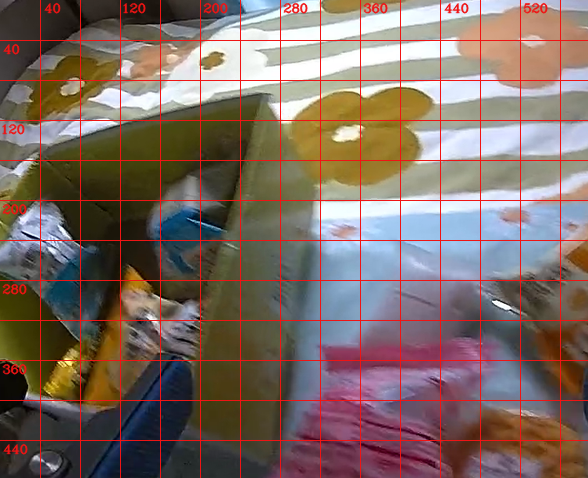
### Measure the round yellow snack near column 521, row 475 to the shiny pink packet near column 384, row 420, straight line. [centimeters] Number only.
8.7

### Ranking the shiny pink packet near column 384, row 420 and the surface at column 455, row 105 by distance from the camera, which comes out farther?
surface at column 455, row 105

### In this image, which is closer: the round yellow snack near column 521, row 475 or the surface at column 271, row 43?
round yellow snack near column 521, row 475

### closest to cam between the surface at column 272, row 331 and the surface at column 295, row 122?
surface at column 272, row 331

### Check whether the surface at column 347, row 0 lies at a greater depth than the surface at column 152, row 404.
yes

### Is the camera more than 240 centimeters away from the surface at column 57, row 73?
no

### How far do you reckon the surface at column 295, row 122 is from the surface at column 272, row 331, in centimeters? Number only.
62.2

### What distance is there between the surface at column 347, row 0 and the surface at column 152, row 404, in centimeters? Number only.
119.4

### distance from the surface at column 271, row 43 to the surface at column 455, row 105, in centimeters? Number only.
53.1

